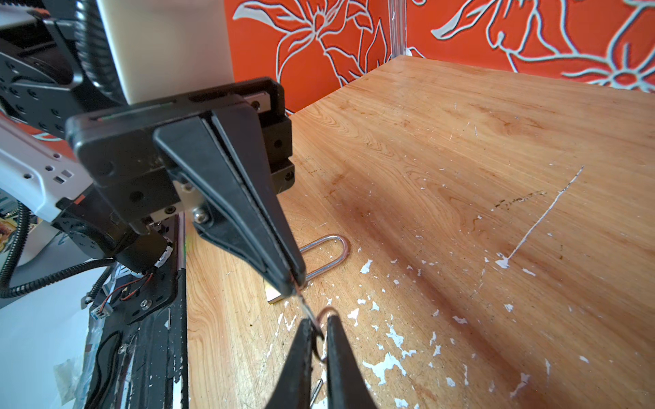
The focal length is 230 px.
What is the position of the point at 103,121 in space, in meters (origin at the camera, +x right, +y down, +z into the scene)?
(-0.090, -0.030, 0.096)

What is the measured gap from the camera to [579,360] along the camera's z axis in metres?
0.178

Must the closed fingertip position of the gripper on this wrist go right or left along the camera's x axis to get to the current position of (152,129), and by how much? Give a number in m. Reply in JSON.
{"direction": "left", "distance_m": 0.069}

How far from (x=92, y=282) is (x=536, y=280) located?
628 millimetres

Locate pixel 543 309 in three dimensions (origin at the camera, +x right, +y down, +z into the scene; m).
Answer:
(0.199, 0.094, 0.204)

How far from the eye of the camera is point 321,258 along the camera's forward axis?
305mm

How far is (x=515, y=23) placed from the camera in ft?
1.494

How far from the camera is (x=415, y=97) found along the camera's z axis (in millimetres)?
513

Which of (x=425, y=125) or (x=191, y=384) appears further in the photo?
(x=425, y=125)

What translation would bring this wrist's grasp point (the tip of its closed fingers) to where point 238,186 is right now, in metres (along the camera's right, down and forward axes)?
(-0.032, -0.055, 0.000)

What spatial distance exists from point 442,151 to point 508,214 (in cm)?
13.8

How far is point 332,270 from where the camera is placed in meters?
0.289

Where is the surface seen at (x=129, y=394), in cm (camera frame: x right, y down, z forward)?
(-21.2, 20.7, 25.7)

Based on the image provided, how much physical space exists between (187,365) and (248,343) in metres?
0.077

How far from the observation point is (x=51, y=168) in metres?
0.265

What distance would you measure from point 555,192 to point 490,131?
0.456 ft

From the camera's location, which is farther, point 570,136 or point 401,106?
point 401,106

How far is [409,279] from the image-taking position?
0.837 ft

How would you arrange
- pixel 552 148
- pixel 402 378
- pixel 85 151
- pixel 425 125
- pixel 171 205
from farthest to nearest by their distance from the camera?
pixel 425 125 → pixel 552 148 → pixel 402 378 → pixel 171 205 → pixel 85 151

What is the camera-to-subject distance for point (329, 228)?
1.102 feet

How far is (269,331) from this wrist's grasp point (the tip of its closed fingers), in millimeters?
198

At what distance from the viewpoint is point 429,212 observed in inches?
12.01

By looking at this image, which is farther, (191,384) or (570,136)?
(570,136)

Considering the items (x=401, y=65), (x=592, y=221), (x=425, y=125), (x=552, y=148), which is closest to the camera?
(x=592, y=221)

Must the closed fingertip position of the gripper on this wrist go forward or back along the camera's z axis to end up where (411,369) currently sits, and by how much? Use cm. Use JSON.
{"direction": "forward", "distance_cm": 10.8}

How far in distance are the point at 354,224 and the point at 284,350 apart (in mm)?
167

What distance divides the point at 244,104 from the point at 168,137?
3.7 centimetres
